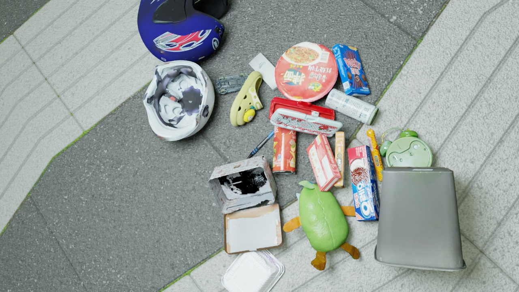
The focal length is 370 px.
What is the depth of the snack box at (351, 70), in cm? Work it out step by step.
Edge pixels: (342, 44), (358, 96)
True span parallel to the image plane: about 16.0 cm
Apparent span = sqrt((358 - 342)^2 + (96 - 44)^2) = 54 px
Depth = focal length * true span / apparent span = 370 * 16.0 / 54 = 109.6 cm
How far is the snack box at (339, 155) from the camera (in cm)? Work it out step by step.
Edge pixels: (340, 131), (339, 187)
True span parallel to the image plane: about 16.1 cm
Apparent span = sqrt((340 - 339)^2 + (187 - 131)^2) = 56 px
Depth = focal length * true span / apparent span = 370 * 16.1 / 56 = 106.4 cm
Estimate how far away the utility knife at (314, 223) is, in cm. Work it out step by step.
Edge pixels: (317, 187), (319, 251)
True span parallel to the image plane: about 18.7 cm
Apparent span = sqrt((319 - 317)^2 + (251 - 187)^2) = 64 px
Depth = focal length * true span / apparent span = 370 * 18.7 / 64 = 108.1 cm
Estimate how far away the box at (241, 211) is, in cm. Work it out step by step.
Edge pixels: (237, 161), (258, 250)
True span parallel to the image plane: about 27.0 cm
Apparent span = sqrt((258 - 237)^2 + (250 - 161)^2) = 91 px
Depth = focal length * true span / apparent span = 370 * 27.0 / 91 = 109.8 cm
